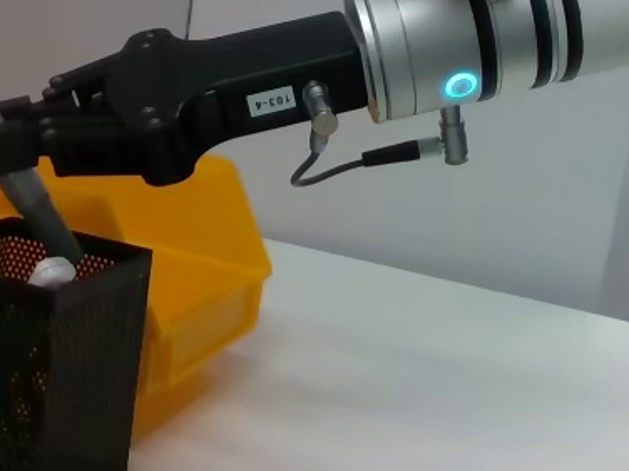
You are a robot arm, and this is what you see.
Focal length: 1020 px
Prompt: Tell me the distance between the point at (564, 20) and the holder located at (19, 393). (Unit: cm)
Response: 26.1 cm

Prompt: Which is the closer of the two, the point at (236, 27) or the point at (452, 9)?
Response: The point at (452, 9)

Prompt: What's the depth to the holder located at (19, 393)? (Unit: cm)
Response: 39.4 cm

